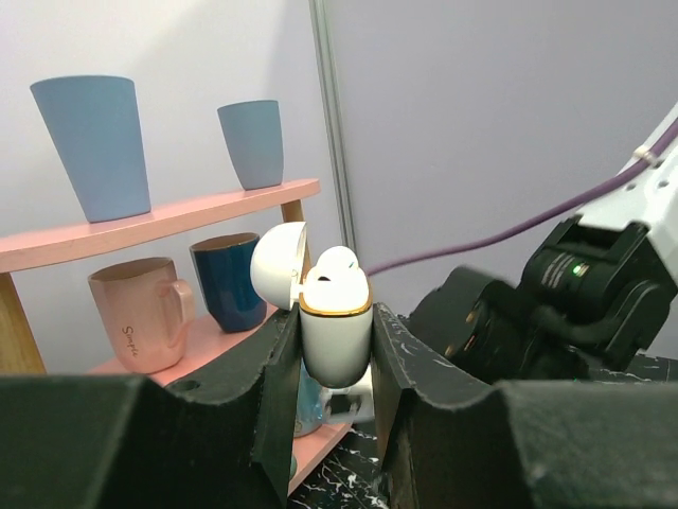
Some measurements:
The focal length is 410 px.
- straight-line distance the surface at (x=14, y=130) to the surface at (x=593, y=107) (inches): 34.9
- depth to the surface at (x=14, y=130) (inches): 22.2
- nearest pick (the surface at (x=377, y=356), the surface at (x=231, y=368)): surface at (x=231, y=368)
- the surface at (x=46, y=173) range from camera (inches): 23.3
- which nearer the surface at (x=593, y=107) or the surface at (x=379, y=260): surface at (x=593, y=107)
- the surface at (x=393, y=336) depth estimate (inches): 4.2
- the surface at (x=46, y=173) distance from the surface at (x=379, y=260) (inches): 28.3
